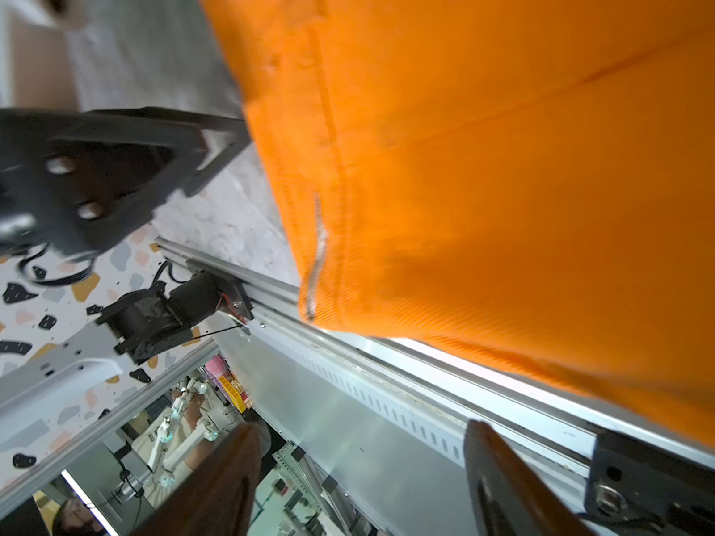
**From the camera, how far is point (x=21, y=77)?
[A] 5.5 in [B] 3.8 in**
[A] 5.5 in

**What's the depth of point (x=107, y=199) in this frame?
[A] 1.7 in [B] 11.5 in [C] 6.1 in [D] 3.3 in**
[C] 6.1 in

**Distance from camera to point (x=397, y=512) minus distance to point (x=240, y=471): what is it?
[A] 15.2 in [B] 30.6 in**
[A] 15.2 in

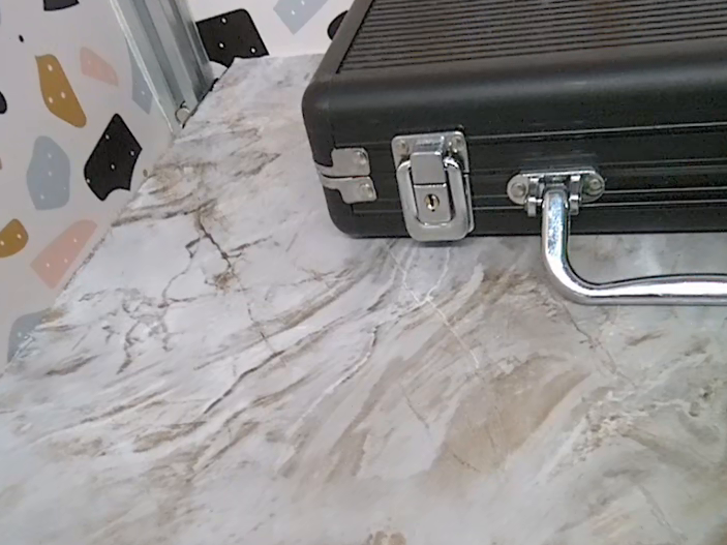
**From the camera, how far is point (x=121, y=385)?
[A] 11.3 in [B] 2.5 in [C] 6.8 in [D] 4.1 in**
[A] 11.3 in

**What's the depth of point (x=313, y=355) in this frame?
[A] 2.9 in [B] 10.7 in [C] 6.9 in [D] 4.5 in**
[B] 10.7 in

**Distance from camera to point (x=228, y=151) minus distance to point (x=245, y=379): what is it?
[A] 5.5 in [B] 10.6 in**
[A] 5.5 in

